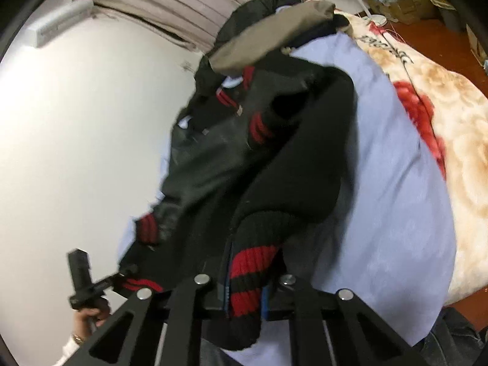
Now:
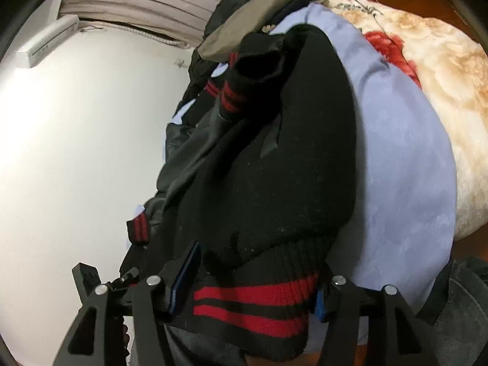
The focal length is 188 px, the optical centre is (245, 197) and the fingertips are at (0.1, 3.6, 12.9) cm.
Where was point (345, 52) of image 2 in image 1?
[383, 123]
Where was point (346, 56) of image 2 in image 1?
[385, 131]
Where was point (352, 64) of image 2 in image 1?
[390, 141]
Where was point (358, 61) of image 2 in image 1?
[396, 138]
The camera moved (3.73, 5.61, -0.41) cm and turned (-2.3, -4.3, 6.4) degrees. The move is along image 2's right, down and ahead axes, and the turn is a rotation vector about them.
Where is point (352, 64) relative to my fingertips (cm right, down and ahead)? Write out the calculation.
In image 1: (390, 141)
Lens distortion: too large to triangulate
Depth ≈ 11.7 cm
Right of the camera ≈ 9.7 cm
Down from the camera ≈ -12.0 cm
Offset = (right, down, depth) − fingertips = (9.7, -12.0, 11.7) − (0.1, 3.6, 12.9) = (9.6, -15.6, -1.2) cm
Between the fingers? no
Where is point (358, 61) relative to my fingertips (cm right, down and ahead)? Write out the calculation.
In image 1: (396, 138)
Lens distortion: too large to triangulate
Depth ≈ 11.4 cm
Right of the camera ≈ 10.4 cm
Down from the camera ≈ -12.5 cm
Offset = (right, down, depth) − fingertips = (10.4, -12.5, 11.4) − (0.1, 3.6, 12.9) = (10.3, -16.1, -1.5) cm
Between the fingers? no
